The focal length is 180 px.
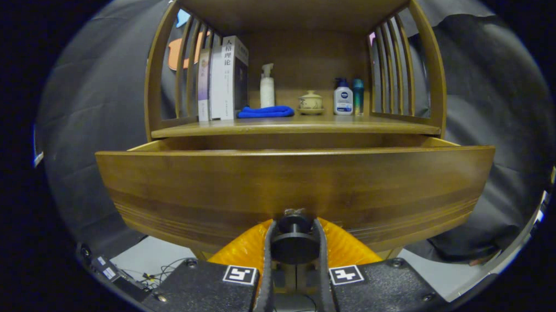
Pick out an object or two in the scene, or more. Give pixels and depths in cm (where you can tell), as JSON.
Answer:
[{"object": "white pump bottle", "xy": [267, 88], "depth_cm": 50.9}, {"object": "saucer", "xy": [310, 102], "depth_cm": 48.2}, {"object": "folded blue cloth", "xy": [266, 112], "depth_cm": 43.9}, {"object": "brown wooden cabinet", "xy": [293, 5]}, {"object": "slim teal bottle", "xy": [358, 97], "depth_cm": 51.3}, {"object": "wooden countertop", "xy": [293, 126], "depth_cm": 24.2}]

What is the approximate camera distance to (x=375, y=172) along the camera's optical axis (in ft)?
0.439

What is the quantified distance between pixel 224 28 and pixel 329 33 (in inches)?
14.59

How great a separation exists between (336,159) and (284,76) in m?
0.506

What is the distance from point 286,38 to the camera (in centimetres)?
48.2

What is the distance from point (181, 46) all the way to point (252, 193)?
17.03 inches

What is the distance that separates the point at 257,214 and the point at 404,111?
416 millimetres

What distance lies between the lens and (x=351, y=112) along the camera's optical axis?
51.9cm

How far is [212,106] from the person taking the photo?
1.408 feet

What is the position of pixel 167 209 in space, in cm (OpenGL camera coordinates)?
(-12.7, -6.9, -16.1)

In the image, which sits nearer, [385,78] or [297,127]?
[297,127]

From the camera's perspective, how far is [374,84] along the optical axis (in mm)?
472

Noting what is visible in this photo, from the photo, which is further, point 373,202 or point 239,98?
point 239,98

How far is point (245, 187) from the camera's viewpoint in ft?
0.475

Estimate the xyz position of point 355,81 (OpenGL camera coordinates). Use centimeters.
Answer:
(24.8, 28.2, -49.5)

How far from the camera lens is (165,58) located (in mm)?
789

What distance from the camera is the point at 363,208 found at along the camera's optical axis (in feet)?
0.474

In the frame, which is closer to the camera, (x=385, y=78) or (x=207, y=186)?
(x=207, y=186)
